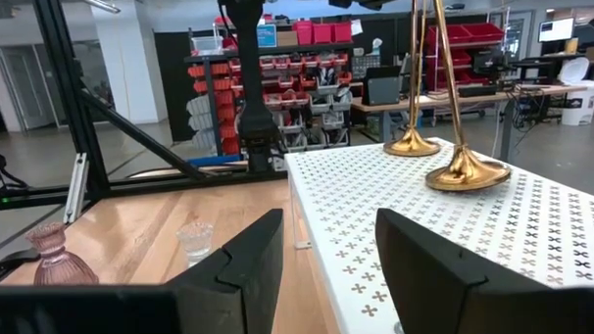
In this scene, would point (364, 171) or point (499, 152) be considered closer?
point (364, 171)

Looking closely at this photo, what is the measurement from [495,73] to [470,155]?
400.4 cm

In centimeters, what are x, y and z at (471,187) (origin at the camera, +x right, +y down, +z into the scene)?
(14.3, 1.7, 25.7)

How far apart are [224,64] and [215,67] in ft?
0.288

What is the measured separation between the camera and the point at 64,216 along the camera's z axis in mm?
598

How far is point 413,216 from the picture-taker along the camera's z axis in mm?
229

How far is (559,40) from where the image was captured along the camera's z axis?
419.7cm

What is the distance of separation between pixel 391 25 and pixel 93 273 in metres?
5.046

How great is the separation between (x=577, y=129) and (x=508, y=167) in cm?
482.6

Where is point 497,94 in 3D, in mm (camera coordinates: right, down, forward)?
(1540, -558, 2412)

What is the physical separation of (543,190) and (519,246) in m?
0.098

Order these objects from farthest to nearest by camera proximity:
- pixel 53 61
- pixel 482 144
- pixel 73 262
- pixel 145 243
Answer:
pixel 482 144 > pixel 53 61 > pixel 145 243 > pixel 73 262

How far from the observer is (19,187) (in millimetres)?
712

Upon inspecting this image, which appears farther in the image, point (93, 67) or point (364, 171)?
point (93, 67)

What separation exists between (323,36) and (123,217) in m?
1.922

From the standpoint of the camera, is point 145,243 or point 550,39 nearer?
point 145,243

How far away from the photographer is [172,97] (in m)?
3.650

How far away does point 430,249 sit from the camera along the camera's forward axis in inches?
2.88

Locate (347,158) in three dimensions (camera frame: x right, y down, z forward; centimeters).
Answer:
(6.0, -1.1, 37.9)

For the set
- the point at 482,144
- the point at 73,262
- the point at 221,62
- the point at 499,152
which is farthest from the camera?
the point at 482,144

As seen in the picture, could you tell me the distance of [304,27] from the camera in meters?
2.129

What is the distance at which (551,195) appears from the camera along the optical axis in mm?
239

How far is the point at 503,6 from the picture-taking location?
14.828 ft
